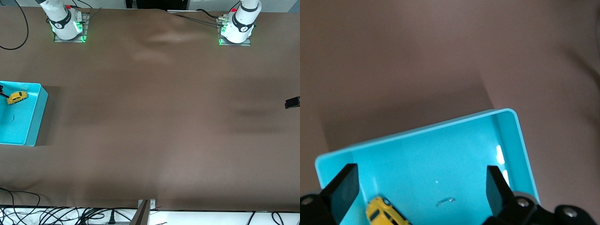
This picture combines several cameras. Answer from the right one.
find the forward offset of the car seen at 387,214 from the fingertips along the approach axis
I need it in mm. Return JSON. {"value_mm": 225}
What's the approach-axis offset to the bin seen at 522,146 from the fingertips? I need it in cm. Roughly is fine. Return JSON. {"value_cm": 17}
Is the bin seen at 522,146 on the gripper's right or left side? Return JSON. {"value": "right"}
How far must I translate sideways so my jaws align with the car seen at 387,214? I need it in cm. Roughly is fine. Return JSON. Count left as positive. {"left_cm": 8}
